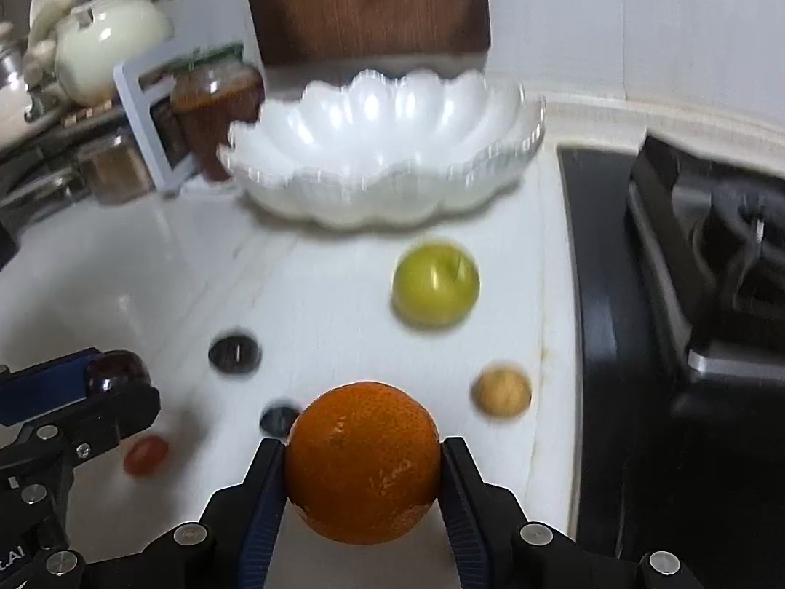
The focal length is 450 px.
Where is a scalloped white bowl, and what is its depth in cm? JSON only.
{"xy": [377, 151], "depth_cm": 43.5}
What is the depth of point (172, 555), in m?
0.069
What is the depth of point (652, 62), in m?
0.349
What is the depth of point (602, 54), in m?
0.367
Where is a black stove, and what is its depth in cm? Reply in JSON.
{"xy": [700, 322], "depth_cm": 17.8}
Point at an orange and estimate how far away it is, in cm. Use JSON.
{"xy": [364, 446], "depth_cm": 10.7}
